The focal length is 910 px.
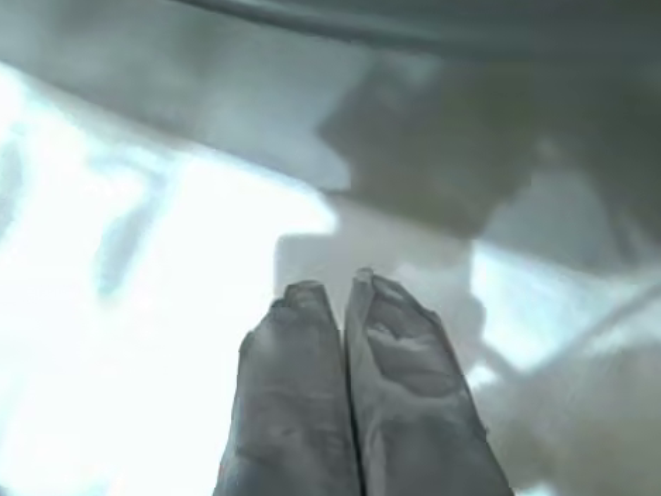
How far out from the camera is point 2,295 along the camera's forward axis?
648 millimetres

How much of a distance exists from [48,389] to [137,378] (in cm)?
6.5

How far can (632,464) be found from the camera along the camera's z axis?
2.118 ft

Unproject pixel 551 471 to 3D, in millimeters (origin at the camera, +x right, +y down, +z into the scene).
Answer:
(155, 158, 642)

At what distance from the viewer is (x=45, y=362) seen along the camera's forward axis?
2.103ft

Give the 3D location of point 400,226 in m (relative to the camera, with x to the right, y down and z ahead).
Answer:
(0.049, -0.014, 0.661)

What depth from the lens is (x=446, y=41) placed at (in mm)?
337

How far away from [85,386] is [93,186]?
14.5 cm

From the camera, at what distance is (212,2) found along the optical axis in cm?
36.7

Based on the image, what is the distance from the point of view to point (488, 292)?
25.96 inches

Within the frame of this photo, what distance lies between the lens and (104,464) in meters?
0.63

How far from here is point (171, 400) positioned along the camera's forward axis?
2.099 feet

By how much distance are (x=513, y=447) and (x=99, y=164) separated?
361 millimetres

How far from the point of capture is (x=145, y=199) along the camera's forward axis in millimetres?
661

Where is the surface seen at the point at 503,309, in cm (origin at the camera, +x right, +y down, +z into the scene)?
(12.2, 4.5, 65.8)
